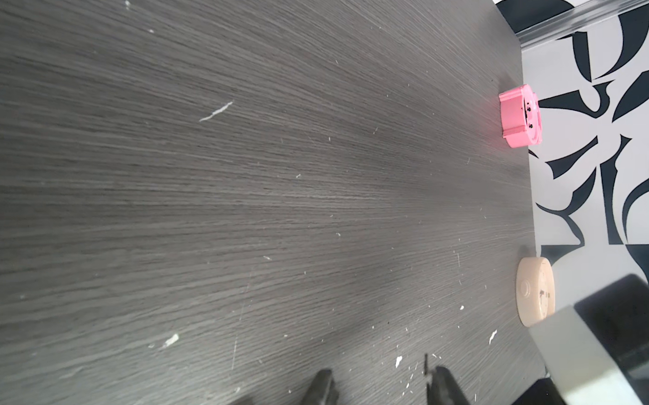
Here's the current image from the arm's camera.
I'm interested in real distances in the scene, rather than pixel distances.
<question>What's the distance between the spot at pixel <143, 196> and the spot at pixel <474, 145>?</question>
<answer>Close to 41.2 centimeters.</answer>
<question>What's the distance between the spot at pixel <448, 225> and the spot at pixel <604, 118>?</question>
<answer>Close to 52.1 centimeters.</answer>
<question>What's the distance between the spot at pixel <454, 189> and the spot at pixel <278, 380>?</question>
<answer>Close to 29.0 centimeters.</answer>
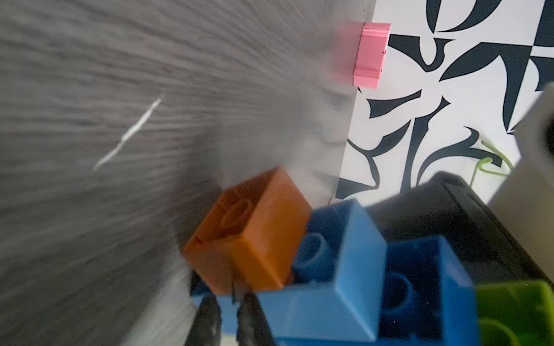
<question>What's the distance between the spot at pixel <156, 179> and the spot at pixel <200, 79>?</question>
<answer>Close to 3.0 centimeters.</answer>
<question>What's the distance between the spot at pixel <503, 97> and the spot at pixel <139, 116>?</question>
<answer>Close to 78.7 centimeters.</answer>
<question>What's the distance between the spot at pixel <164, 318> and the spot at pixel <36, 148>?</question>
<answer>Close to 7.4 centimeters.</answer>
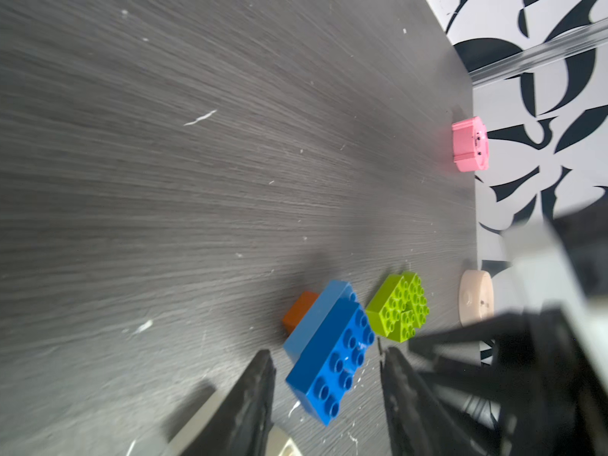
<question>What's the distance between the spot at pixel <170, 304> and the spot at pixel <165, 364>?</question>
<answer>Close to 3.0 centimeters.</answer>
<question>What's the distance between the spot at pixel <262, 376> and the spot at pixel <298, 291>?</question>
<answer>Close to 13.1 centimeters.</answer>
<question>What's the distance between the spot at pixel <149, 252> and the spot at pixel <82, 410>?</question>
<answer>Close to 7.0 centimeters.</answer>
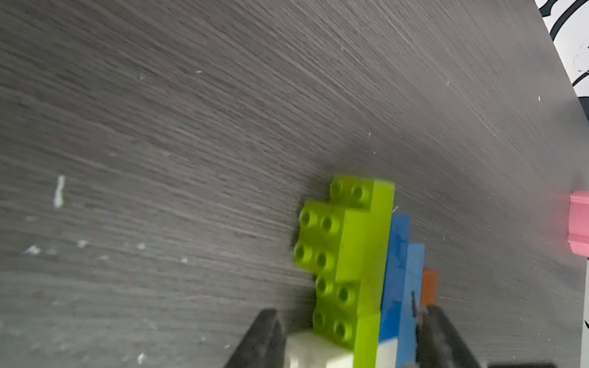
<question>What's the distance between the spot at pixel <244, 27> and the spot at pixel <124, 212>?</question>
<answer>Close to 9.0 centimeters.</answer>
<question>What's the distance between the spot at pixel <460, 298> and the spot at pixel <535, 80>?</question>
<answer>Close to 30.6 centimeters.</answer>
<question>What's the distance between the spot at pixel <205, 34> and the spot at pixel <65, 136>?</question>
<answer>Close to 6.4 centimeters.</answer>
